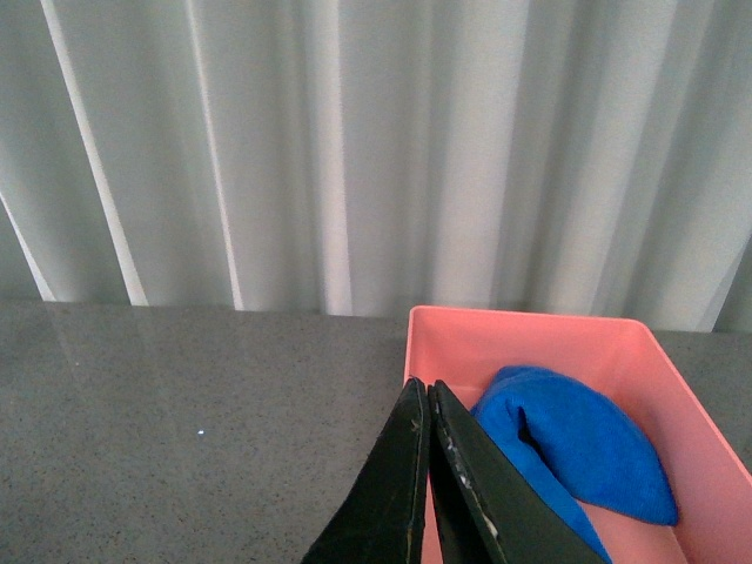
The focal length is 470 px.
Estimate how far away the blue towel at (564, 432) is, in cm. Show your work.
True size ≈ 18.0 cm
Opposite edges: (509, 367), (637, 518)
Size in the image = √((637 - 509)² + (518 - 367)²) = 198 px
Distance = focal length × true size / size in the image = 470 × 18.0 / 198 = 42.7 cm
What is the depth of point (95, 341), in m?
0.63
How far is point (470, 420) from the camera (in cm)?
8.4
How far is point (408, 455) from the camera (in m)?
0.07
